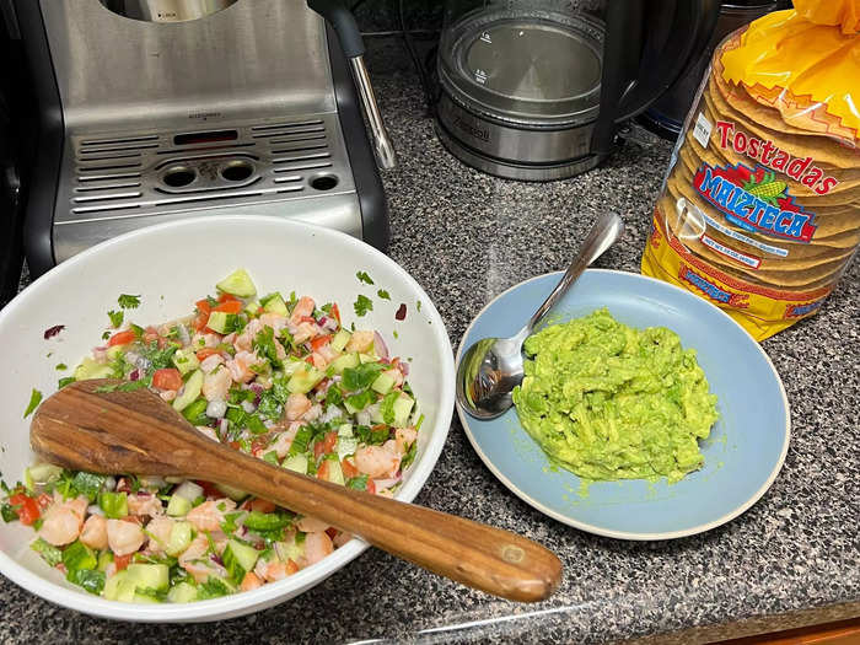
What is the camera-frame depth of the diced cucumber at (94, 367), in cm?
64.4
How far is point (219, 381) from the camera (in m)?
0.628
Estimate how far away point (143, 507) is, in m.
0.550
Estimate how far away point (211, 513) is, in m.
0.543
